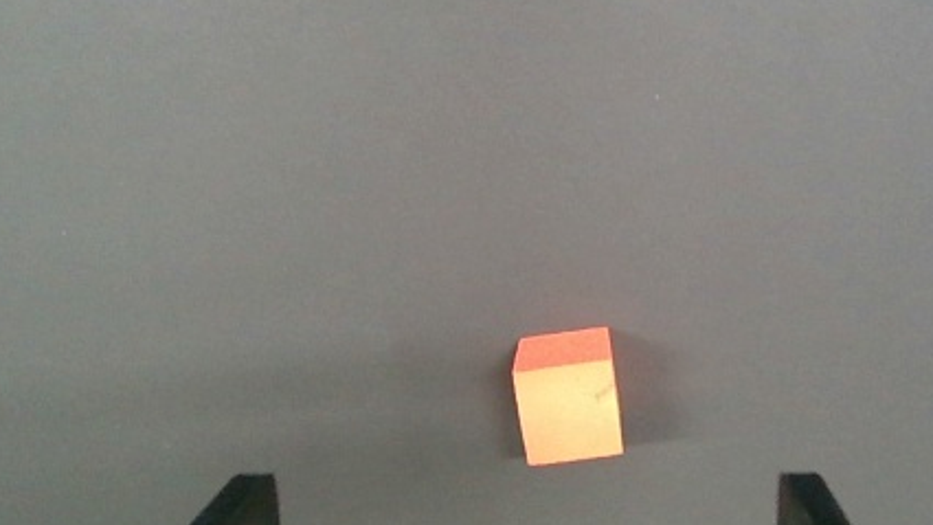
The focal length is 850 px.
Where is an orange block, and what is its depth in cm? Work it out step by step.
Position in the image: (565, 374)
Edges: (558, 335), (575, 459)
Apparent size = √((575 - 558)² + (459 - 335)²) = 125 px
Actual size ≈ 8.0 cm
Depth = focal length × actual size / apparent size = 850 × 8.0 / 125 = 54.4 cm
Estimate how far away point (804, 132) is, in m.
0.546
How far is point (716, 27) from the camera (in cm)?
53.5
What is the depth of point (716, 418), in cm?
58.4
